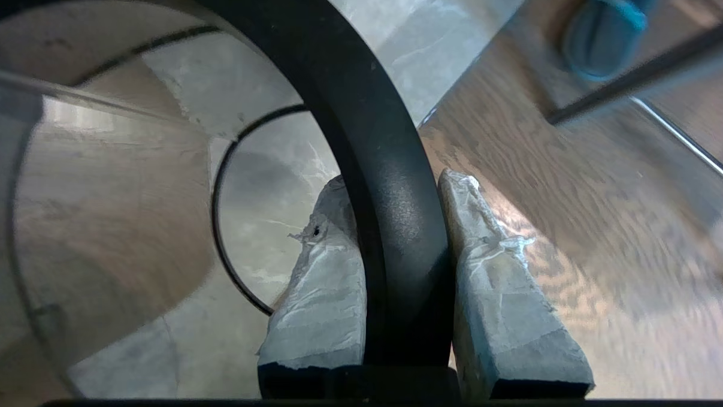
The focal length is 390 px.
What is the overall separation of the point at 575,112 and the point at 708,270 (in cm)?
37.2

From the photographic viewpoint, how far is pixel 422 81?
2.059ft

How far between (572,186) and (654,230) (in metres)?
0.17

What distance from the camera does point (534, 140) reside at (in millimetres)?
654

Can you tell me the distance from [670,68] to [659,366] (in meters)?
0.50

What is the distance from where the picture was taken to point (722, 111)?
2.254ft

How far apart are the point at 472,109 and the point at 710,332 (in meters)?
0.55

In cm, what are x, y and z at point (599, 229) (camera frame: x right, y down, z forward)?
(39.9, 4.4, 63.8)

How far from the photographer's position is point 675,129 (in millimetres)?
658

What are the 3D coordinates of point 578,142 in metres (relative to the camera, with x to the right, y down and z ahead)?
(0.372, -0.105, 0.654)

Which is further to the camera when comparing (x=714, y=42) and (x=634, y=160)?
(x=634, y=160)

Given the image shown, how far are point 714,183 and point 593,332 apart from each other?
350 millimetres

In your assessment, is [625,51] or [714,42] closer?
[714,42]

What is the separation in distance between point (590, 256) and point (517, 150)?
21.4 centimetres

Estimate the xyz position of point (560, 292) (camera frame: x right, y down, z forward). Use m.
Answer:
(0.330, 0.147, 0.631)

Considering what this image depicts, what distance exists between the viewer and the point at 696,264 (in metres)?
0.65

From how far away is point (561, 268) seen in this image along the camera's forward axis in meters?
0.63

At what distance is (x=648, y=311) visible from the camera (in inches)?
25.01

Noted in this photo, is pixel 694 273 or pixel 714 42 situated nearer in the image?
pixel 714 42

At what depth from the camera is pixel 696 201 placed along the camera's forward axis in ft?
2.16

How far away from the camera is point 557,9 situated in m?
0.68
